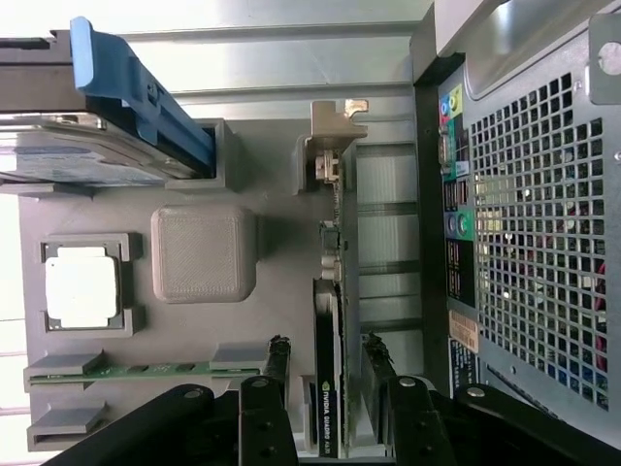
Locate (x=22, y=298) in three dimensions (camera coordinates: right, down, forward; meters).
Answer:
(-0.191, 0.041, 0.251)

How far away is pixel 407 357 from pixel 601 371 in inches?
5.84

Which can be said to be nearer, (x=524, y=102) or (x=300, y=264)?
(x=524, y=102)

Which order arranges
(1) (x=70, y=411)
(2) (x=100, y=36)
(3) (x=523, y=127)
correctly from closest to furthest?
(2) (x=100, y=36) < (3) (x=523, y=127) < (1) (x=70, y=411)

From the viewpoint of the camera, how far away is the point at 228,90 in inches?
9.89

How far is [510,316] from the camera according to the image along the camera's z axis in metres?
0.171

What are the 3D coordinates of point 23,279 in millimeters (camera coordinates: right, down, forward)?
(-183, 27, 242)

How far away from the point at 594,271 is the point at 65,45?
0.546ft

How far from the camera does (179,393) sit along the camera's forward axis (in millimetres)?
98

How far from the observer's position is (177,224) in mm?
109

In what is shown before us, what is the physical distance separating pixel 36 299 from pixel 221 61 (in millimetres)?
194

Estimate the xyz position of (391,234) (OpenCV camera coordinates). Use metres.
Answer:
(0.055, -0.002, 0.258)

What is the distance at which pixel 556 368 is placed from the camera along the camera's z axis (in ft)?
0.465

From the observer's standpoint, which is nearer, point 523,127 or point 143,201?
point 523,127

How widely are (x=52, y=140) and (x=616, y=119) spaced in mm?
168

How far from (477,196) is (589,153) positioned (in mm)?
77

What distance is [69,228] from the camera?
242mm

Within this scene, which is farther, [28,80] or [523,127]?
[523,127]

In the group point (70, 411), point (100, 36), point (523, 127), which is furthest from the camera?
point (70, 411)

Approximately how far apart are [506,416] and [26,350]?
279mm

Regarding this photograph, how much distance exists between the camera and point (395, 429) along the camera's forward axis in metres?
0.083

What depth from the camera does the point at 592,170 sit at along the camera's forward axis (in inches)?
4.70

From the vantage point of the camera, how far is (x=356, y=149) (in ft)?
0.837
